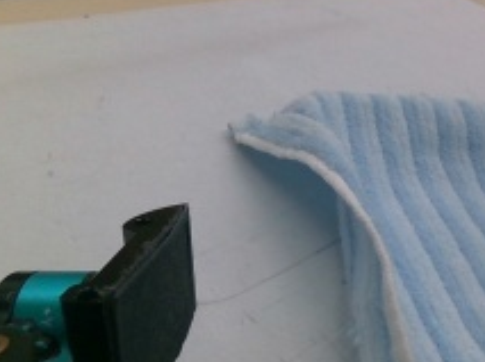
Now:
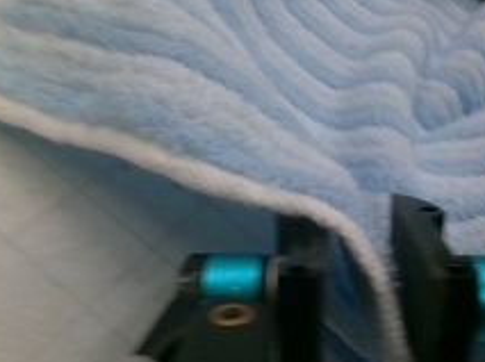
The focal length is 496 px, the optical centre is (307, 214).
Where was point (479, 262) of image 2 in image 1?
on the gripper
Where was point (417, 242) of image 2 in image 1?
on the gripper
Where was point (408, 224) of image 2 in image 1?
on the gripper
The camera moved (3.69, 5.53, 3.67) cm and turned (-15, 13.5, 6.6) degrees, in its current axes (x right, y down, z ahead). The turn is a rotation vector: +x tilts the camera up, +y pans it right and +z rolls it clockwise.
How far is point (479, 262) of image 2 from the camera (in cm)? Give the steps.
Same point in image 1: it moves with the camera, so can't triangulate
Depth by eye ≈ 8.1 cm
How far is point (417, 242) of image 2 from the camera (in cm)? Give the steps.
Same point in image 1: it moves with the camera, so can't triangulate
Depth by eye ≈ 8.5 cm
